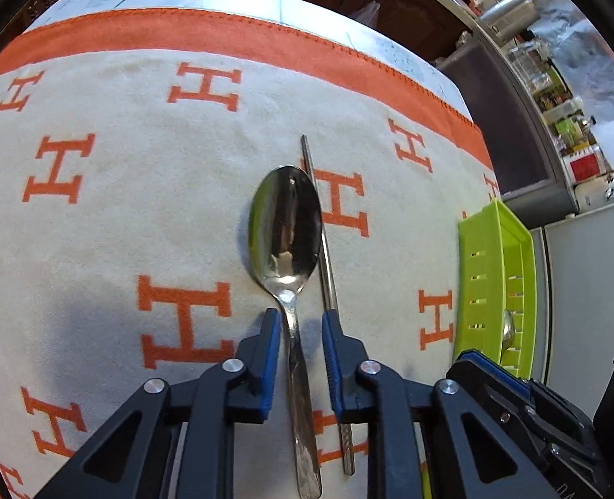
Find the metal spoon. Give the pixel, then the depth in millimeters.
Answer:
(286, 227), 116 millimeters

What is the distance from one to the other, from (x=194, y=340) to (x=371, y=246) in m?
0.118

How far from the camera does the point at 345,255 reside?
15.2 cm

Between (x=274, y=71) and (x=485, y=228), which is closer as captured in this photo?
(x=274, y=71)

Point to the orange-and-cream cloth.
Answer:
(130, 220)

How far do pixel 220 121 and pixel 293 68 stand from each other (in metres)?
0.086

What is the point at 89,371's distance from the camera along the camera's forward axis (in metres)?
0.081

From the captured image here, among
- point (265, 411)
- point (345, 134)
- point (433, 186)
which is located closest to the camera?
point (265, 411)

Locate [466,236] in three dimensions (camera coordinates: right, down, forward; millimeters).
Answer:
(145, -12, 203)

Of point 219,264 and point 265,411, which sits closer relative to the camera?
point 265,411

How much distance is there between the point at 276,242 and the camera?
4.56 inches

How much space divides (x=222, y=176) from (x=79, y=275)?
0.093 meters

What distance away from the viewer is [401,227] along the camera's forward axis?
0.177 metres

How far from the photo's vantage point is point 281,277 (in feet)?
0.397

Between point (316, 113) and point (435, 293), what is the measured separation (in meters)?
0.161

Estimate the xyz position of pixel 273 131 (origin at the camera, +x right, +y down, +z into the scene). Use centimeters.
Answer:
(-2.0, -7.4, 14.9)

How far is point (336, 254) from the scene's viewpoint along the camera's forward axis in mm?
150

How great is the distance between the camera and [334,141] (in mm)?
167

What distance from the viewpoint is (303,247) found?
121mm
